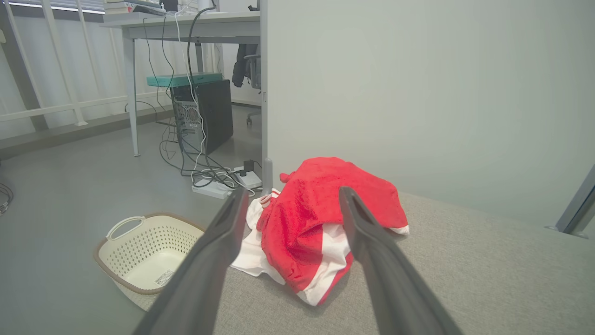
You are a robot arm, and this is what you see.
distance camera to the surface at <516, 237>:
14.5 in
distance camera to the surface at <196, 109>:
52.1 in
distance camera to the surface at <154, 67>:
72.2 in
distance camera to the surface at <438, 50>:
23.1 in
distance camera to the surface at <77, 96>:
64.1 in
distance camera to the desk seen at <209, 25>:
33.9 in
